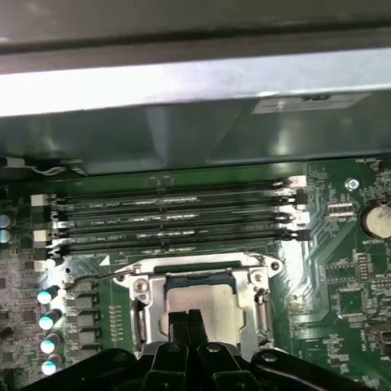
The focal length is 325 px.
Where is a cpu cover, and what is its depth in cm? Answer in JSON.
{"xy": [140, 303], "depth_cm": 19.5}
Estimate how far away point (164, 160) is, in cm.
17.9
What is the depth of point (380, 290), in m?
0.196
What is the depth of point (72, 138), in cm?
12.0
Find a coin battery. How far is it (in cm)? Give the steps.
Pixel: (376, 217)
Edges: (368, 235), (389, 206)
Size in the image = √((389 − 368)² + (235 − 206)²) = 36 px
Physical size ≈ 2.2 cm
Distance = focal length × physical size / size in the image = 325 × 2.2 / 36 = 19.9 cm
